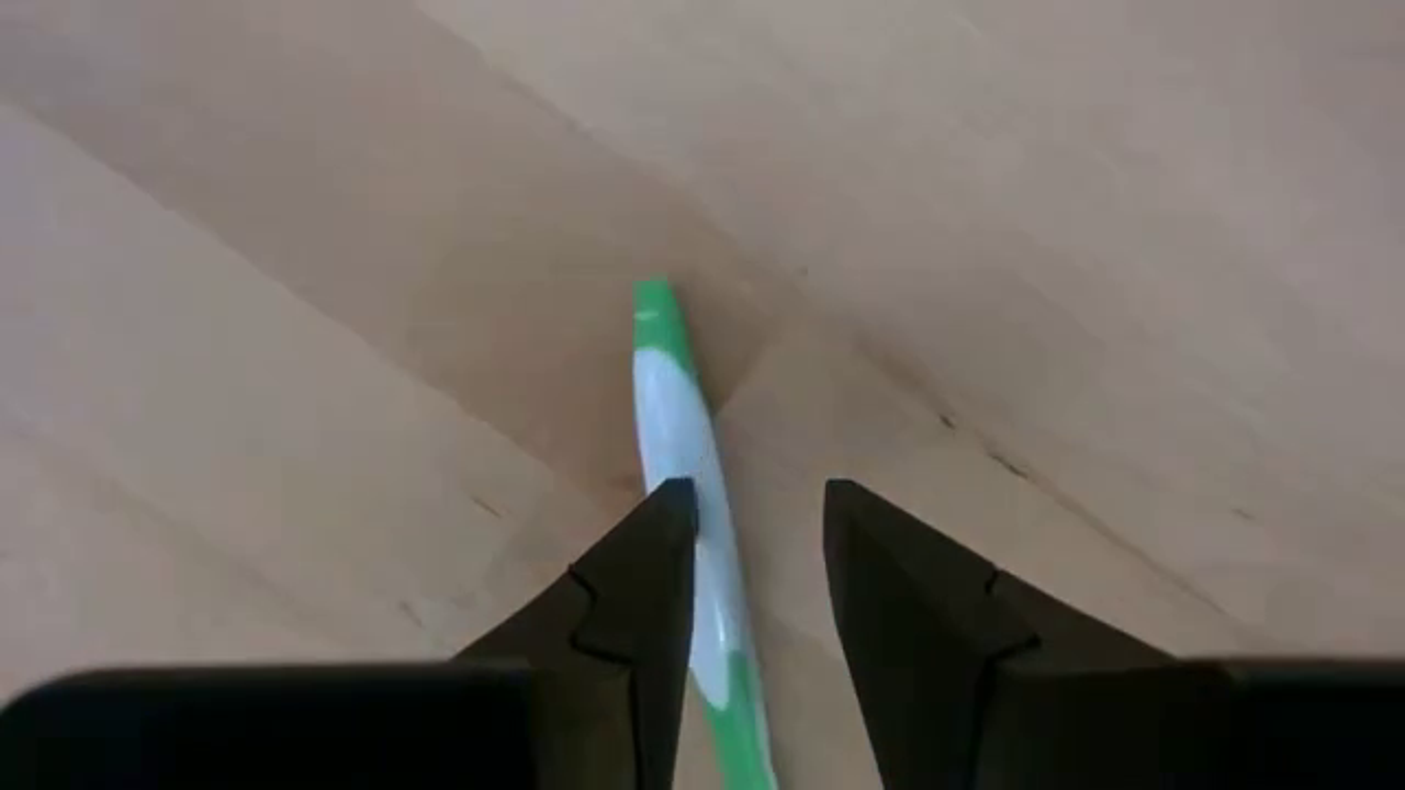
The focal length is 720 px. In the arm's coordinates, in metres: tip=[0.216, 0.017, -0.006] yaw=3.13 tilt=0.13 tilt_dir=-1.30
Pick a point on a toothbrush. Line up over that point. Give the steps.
Toothbrush: pixel (670, 418)
Going straight down, the gripper lands at: (764, 480)
Offset right in the image ≈ -0.015 m
Offset up in the image ≈ 0.013 m
Image right, in the arm's axes = (cos(yaw), sin(yaw)) = (cos(3.13), sin(3.13)) = (-1.000, 0.012)
Image up, in the arm's axes = (-sin(yaw), cos(yaw)) = (-0.012, -1.000)
Move = offset right · image right + offset up · image up = -0.015 · (-1.000, 0.012) + 0.013 · (-0.012, -1.000) = (0.015, -0.013) m
Goal = tip + move = (0.216, 0.017) + (0.015, -0.013) = (0.231, 0.004) m
Length of the move = √(0.015² + (-0.013)²) = 0.01985 m
Lined up before moving (within 0.02 m)? 0.01985 < 0.02, so yes
